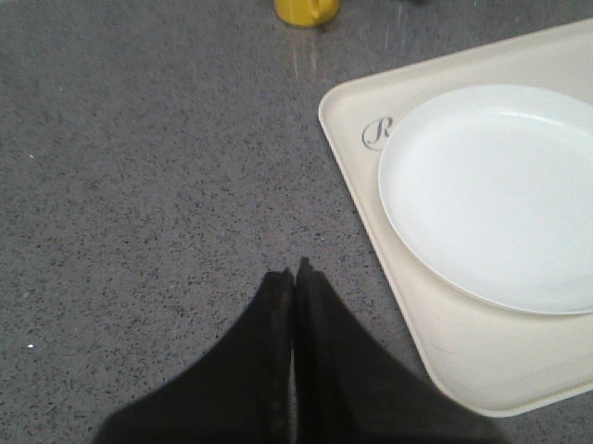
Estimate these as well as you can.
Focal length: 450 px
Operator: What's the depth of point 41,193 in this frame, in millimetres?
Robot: 371mm
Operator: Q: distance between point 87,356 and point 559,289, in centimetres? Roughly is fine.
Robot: 29cm
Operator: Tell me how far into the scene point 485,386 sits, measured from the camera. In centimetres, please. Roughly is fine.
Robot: 25cm
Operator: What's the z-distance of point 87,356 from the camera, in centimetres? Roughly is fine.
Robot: 29cm
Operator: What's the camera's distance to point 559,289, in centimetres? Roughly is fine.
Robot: 28cm
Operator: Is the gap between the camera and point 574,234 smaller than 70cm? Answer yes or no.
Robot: yes
